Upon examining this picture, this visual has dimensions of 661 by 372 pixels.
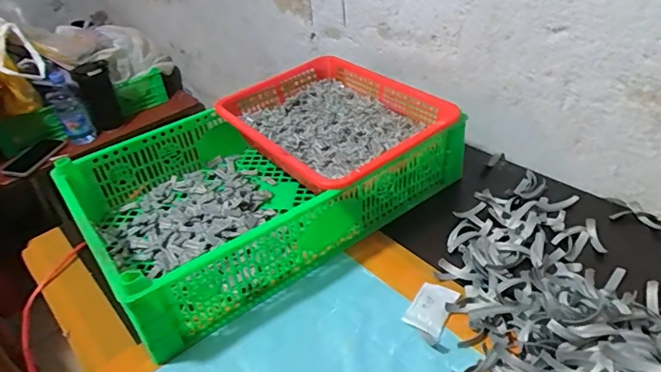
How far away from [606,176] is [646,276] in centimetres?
14.9

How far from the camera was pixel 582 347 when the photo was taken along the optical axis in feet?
1.368

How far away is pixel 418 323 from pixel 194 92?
3.945ft

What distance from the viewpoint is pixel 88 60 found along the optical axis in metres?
1.250

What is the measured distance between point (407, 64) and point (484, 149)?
0.607 ft

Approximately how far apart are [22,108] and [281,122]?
34.04 inches

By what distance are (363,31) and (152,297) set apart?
1.906 ft

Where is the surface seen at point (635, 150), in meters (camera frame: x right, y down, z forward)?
(0.368, -0.043, 0.573)

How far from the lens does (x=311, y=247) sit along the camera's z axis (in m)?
0.559

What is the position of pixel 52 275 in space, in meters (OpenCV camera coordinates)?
(-0.337, 0.109, 0.576)

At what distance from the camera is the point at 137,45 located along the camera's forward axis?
1380 millimetres

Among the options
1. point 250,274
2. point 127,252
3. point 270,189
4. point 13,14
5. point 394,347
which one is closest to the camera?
point 394,347

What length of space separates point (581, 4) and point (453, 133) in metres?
0.204

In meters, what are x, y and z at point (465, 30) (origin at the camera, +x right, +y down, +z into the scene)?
(0.192, -0.222, 0.676)

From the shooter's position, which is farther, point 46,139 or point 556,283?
point 46,139

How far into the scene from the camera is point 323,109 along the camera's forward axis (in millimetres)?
740

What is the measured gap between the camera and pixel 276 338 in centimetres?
48.4

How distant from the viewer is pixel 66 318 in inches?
20.66

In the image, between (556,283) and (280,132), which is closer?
(556,283)

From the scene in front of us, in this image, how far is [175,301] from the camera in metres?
0.457

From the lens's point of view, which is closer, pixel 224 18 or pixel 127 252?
pixel 127 252

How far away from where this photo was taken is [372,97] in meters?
0.721

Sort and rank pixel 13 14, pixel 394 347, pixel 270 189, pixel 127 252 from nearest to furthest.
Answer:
pixel 394 347 → pixel 127 252 → pixel 270 189 → pixel 13 14
